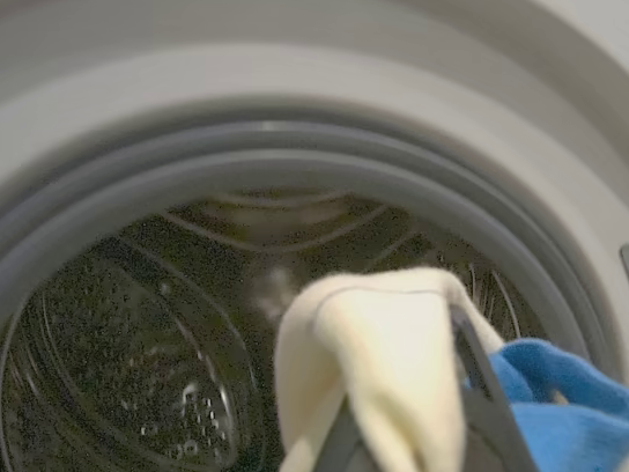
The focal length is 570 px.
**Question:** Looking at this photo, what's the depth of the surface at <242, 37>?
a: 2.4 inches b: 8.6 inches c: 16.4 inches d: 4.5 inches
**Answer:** b

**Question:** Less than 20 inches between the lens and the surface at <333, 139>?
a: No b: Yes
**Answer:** b

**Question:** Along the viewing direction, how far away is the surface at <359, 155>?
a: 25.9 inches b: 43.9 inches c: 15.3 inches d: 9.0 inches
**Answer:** d

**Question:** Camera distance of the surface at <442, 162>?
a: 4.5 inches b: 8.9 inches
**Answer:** b

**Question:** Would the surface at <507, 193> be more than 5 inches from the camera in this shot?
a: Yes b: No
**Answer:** a

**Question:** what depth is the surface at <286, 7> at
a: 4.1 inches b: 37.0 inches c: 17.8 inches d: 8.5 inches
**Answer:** d

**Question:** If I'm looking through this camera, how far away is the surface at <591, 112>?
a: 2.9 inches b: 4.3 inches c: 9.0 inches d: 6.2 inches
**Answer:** c

